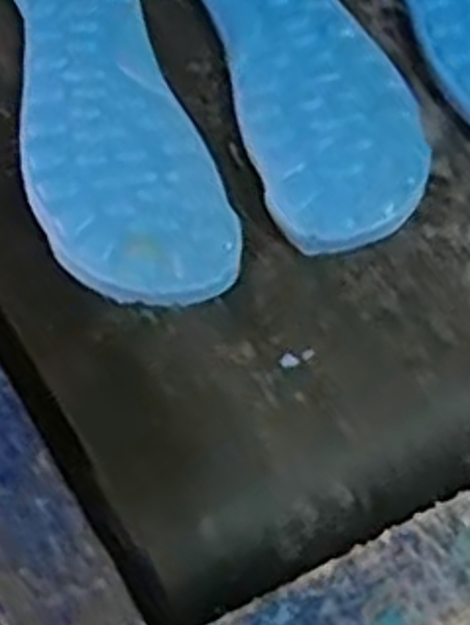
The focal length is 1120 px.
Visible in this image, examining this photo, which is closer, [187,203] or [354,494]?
[354,494]

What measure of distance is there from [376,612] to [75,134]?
25.7 cm

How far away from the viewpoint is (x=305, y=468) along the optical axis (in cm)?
42.1

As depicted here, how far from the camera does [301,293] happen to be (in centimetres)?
46.2

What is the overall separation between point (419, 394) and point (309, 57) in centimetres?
18.6

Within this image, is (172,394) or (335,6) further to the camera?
(335,6)

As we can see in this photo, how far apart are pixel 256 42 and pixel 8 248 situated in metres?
0.165

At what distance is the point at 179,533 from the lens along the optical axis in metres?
0.410

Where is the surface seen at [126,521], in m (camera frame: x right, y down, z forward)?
(-0.041, 0.079, 0.414)

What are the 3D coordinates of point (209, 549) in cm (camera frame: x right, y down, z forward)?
(-0.9, 8.7, 40.7)

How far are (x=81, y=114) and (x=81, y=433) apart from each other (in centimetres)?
16.2

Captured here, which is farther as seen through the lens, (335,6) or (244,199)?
(335,6)

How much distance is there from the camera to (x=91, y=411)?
1.423 ft

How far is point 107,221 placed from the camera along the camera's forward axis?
0.471 metres

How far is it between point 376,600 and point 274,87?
25.6cm

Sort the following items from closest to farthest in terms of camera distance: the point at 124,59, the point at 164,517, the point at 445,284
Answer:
1. the point at 164,517
2. the point at 445,284
3. the point at 124,59

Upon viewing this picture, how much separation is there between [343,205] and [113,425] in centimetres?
13.9

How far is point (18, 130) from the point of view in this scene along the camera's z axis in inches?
20.07

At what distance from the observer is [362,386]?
439 millimetres

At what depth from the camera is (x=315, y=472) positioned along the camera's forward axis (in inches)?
16.58

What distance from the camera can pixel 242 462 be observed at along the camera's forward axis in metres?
0.422

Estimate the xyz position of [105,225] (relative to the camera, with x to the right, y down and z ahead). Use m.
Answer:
(-0.054, -0.036, 0.470)

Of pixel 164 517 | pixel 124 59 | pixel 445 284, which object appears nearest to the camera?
pixel 164 517
